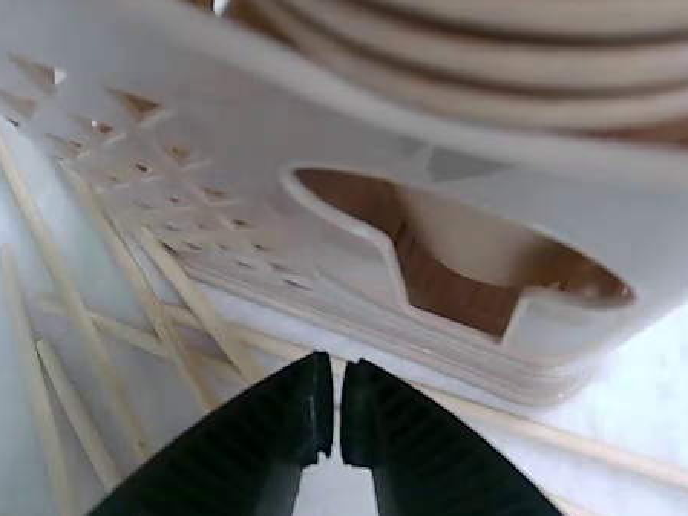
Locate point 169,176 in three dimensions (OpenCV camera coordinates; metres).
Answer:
(-0.030, -0.014, 0.122)

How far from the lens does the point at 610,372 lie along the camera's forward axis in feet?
0.668

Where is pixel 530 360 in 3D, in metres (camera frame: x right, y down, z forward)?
(0.043, 0.024, 0.156)

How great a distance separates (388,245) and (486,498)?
0.145ft

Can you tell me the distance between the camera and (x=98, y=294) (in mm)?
241

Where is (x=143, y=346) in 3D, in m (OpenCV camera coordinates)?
(-0.066, 0.029, 0.231)

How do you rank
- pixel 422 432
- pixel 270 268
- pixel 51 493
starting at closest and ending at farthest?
pixel 422 432 < pixel 270 268 < pixel 51 493

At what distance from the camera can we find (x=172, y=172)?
4.71 inches

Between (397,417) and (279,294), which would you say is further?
(279,294)

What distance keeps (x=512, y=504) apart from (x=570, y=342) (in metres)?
0.044

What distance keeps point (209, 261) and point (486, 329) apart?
8.2 centimetres

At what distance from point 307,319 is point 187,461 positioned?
0.384 ft

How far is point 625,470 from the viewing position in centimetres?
19.4

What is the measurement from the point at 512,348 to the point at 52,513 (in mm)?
156

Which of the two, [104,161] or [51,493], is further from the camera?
[51,493]

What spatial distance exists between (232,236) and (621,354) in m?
0.126

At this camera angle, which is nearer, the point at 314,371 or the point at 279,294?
the point at 314,371

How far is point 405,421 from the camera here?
0.120m

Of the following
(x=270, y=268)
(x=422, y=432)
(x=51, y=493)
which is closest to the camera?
(x=422, y=432)

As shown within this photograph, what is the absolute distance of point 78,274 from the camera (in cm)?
24.4

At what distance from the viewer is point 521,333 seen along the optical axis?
0.446 ft

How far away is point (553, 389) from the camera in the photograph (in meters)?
0.184

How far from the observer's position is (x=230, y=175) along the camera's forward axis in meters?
0.108
